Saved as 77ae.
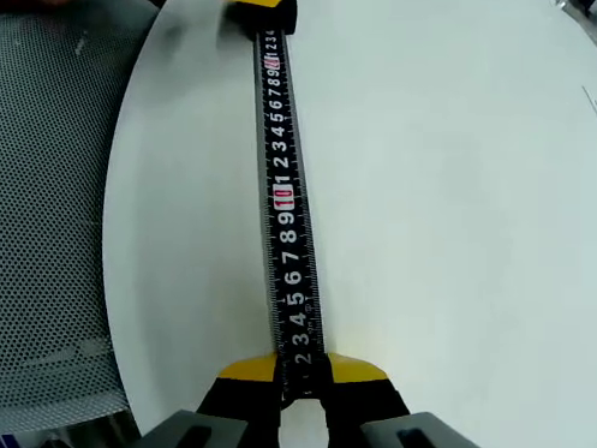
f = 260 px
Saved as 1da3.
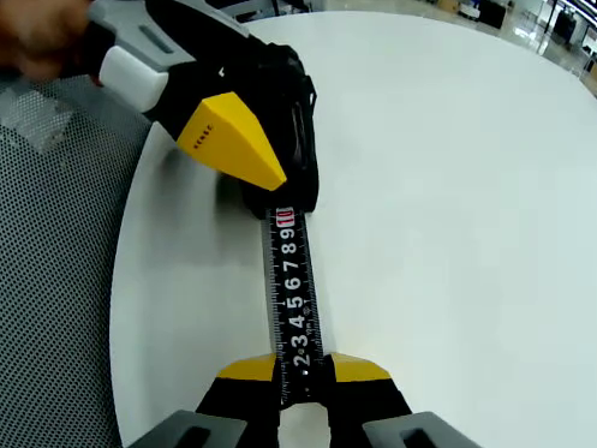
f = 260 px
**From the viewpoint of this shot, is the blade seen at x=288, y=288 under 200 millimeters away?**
Yes.

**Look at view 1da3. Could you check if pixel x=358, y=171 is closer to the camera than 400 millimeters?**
Yes.

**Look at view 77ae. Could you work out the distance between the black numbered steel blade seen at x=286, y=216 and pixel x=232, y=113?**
Roughly 83 millimeters.

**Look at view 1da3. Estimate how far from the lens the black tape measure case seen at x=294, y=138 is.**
Roughly 121 millimeters.

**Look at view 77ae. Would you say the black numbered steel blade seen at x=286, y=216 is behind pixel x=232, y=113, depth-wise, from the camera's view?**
No.

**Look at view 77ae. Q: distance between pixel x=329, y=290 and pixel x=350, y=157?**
Roughly 74 millimeters.

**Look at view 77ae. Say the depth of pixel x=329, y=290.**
Roughly 128 millimeters.

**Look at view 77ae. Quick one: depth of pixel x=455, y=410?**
Roughly 107 millimeters.

